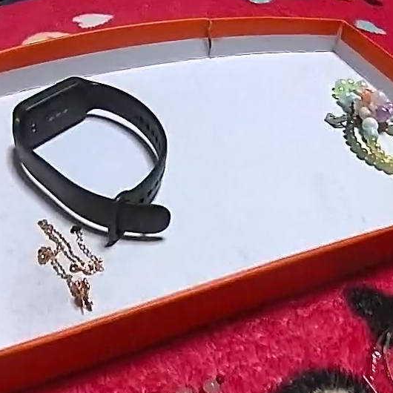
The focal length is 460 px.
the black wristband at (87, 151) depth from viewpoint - 22.3 cm
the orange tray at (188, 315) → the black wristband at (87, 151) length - 11.2 cm
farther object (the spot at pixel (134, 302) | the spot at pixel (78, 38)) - The spot at pixel (78, 38)
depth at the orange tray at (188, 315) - 14.6 cm
